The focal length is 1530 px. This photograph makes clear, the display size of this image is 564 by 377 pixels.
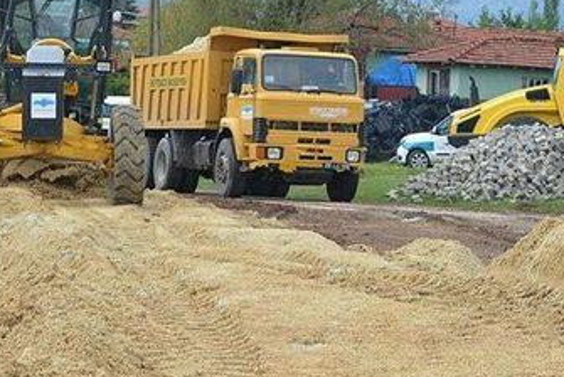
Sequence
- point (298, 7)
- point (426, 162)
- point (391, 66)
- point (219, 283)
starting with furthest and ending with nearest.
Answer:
1. point (391, 66)
2. point (298, 7)
3. point (426, 162)
4. point (219, 283)

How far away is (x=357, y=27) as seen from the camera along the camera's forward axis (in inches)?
2274

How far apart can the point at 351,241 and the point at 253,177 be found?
28.1 feet

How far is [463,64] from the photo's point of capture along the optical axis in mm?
60730

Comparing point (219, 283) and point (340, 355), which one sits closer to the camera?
point (340, 355)

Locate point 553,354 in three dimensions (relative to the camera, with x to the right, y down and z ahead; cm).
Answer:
(177, 108, 1006)

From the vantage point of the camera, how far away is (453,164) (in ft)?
94.9

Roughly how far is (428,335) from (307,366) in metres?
1.57

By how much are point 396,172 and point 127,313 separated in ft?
90.7

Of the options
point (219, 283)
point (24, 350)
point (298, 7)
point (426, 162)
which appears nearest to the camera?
point (24, 350)

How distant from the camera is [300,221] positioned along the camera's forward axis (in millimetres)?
20425

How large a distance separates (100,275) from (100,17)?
9.75 metres

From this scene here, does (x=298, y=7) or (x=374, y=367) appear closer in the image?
(x=374, y=367)

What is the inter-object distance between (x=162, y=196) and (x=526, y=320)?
12195 mm

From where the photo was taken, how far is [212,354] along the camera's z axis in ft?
31.4

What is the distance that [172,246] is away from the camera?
15309 millimetres

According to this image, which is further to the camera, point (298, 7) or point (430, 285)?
point (298, 7)

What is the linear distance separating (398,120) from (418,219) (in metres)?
29.6

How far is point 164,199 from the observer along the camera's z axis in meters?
22.4

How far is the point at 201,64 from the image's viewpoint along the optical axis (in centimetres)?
2721

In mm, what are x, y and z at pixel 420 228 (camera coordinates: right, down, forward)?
(1800, 515, 20038)

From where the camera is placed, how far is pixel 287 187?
27913 mm

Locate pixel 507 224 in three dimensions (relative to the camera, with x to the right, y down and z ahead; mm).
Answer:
(3227, 517, 21978)
